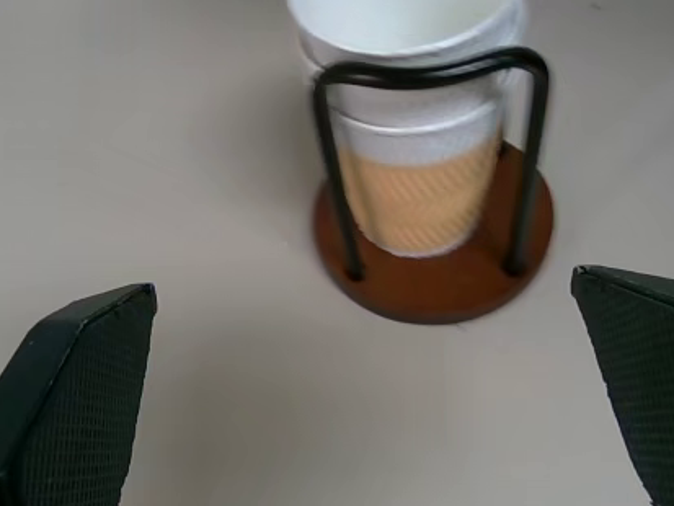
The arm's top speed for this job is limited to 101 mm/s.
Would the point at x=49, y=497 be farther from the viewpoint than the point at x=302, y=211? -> no
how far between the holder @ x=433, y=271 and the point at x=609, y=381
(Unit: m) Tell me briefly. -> Looks like 0.167 meters.
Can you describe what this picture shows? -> White paper cups with a tan sleeve are stacked in a holder with a round brown base and black wire frame, on a pale surface between two black gripper fingers.
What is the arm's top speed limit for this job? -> The arm's top speed limit is 101 mm/s.
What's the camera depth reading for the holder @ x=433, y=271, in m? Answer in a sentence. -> That's 0.267 meters.
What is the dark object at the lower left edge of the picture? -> A black gripper finger
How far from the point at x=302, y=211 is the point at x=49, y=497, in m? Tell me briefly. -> Close to 0.235 meters.
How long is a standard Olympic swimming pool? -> 50 metres
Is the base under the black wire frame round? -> Yes, it is round
